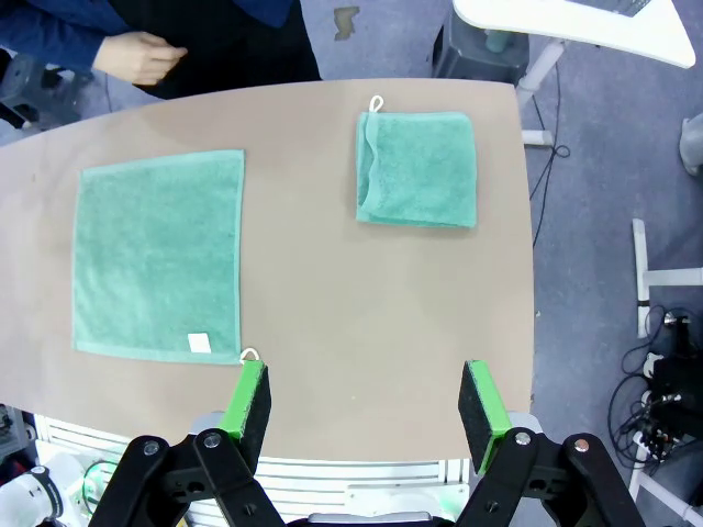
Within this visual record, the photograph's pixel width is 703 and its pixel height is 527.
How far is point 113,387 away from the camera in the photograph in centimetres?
59.4

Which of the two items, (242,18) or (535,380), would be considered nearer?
(242,18)

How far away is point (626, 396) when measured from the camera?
4.520 feet

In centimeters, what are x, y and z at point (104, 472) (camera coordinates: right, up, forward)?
(-59.2, -47.8, 72.8)

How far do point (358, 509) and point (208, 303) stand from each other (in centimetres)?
49.1

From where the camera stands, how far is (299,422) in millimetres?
572

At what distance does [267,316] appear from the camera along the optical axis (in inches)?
22.91

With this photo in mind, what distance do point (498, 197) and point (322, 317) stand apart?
0.320 meters

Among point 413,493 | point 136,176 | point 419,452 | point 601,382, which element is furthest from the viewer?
point 601,382

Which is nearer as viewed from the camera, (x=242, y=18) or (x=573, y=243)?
(x=242, y=18)

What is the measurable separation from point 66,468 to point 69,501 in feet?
0.278

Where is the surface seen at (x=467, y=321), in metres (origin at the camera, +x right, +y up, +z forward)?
(0.167, -0.072, 0.564)

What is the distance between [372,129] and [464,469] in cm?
63.3

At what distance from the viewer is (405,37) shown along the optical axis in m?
1.500

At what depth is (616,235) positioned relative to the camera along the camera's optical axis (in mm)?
1409

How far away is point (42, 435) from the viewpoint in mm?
742

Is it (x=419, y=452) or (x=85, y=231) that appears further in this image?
(x=85, y=231)

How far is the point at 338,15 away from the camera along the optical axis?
4.998ft

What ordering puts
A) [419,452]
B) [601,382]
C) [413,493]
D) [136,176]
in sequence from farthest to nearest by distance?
[601,382], [413,493], [136,176], [419,452]

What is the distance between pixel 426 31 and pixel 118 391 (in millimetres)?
1714

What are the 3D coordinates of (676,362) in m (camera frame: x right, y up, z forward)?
(1.282, -0.363, 1.176)

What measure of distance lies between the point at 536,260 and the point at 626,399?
76.5cm

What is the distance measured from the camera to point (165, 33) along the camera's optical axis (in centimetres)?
54.5
